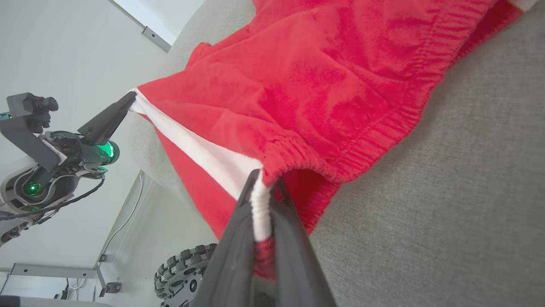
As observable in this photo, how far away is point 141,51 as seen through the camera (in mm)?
1013

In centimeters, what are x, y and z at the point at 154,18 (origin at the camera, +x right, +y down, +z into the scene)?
(-52.8, -67.4, 90.0)

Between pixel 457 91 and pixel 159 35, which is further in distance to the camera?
pixel 159 35

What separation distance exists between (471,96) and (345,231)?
102mm

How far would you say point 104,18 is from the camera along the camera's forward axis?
0.90 metres

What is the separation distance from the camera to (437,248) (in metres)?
0.10

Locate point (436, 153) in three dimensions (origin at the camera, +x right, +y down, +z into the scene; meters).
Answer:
(0.088, -0.008, 0.110)

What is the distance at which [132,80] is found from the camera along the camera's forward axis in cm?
101.3

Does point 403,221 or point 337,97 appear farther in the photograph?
point 337,97

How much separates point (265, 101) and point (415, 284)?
149 millimetres

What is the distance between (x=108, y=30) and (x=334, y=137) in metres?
1.28

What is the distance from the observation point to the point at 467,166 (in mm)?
100

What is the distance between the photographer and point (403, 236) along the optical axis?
0.11 m

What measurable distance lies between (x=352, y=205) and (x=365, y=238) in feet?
0.07

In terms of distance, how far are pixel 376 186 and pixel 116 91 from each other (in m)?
1.23

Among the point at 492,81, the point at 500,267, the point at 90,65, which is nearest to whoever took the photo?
the point at 500,267

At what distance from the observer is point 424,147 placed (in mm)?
114

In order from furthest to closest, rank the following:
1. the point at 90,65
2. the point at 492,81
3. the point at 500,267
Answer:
the point at 90,65
the point at 492,81
the point at 500,267

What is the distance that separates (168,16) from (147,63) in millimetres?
273

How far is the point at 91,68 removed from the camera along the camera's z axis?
876 millimetres

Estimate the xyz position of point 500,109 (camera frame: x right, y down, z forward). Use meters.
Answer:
(0.114, -0.030, 0.098)

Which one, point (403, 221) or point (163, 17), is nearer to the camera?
point (403, 221)

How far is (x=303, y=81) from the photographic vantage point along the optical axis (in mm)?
156
